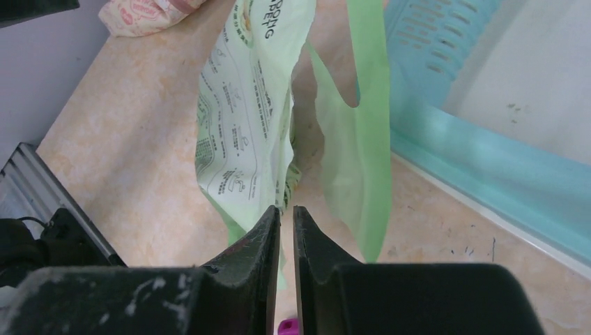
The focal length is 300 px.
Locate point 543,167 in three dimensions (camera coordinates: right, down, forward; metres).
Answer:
(0.157, -0.001, 0.188)

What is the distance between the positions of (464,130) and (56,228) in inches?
25.08

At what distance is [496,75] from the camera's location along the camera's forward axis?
337 millimetres

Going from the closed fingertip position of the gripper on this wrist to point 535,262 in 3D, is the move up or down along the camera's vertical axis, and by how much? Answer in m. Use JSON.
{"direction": "down", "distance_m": 0.072}

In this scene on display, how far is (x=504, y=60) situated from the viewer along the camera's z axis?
13.27 inches

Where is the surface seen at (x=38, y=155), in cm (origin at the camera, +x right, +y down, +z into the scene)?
(-52.1, -2.8, 60.3)

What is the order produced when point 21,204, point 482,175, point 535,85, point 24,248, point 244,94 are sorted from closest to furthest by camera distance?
1. point 482,175
2. point 244,94
3. point 535,85
4. point 24,248
5. point 21,204

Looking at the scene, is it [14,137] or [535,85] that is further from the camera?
[14,137]

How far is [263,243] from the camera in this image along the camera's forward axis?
0.316 feet

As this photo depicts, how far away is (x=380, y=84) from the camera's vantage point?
0.166 meters

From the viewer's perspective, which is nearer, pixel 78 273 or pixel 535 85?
pixel 78 273

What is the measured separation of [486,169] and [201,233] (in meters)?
0.363

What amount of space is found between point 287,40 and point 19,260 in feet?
1.484

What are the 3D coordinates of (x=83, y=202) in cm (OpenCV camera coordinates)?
(-37.7, 5.9, 53.0)

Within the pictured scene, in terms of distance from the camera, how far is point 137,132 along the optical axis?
517 mm

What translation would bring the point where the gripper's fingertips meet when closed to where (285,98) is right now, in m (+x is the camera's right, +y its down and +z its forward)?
(-0.002, -0.060, 0.021)

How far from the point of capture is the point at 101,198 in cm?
51.7

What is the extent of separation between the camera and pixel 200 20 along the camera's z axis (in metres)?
0.516

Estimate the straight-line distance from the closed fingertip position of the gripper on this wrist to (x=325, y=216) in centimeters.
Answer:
23.6

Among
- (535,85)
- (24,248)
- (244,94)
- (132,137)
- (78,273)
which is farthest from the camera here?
(132,137)

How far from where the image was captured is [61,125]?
0.592 metres

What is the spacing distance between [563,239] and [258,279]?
0.240m

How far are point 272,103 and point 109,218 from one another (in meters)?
0.429

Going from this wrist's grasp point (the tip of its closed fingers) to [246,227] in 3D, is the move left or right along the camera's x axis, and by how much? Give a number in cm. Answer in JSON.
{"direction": "left", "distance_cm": 4.1}

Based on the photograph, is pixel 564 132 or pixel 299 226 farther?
pixel 564 132

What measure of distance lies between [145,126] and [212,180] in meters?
0.287

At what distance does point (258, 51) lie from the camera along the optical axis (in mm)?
212
